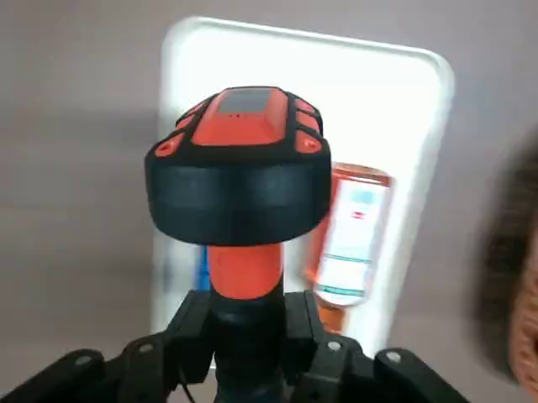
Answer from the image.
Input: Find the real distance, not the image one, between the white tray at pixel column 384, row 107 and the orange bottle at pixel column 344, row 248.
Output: roughly 14.2 cm
